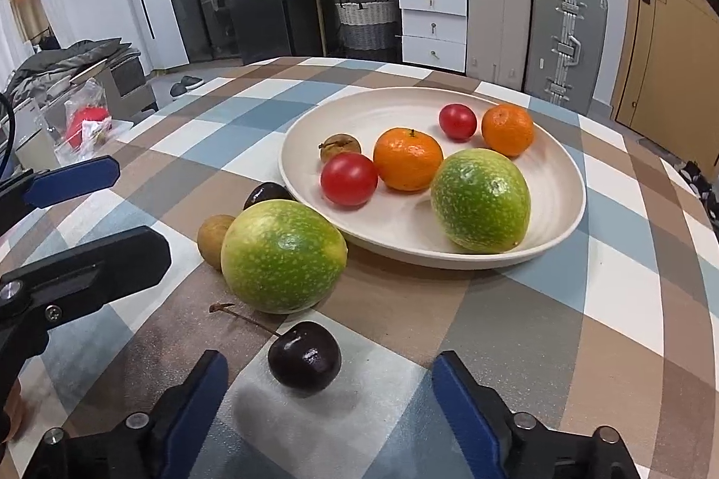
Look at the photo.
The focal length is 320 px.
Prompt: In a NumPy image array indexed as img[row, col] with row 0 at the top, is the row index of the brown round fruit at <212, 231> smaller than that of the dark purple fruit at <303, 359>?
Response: yes

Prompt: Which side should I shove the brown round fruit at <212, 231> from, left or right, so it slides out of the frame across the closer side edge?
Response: right

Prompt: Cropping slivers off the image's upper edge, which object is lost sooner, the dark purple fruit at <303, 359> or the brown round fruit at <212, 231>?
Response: the brown round fruit

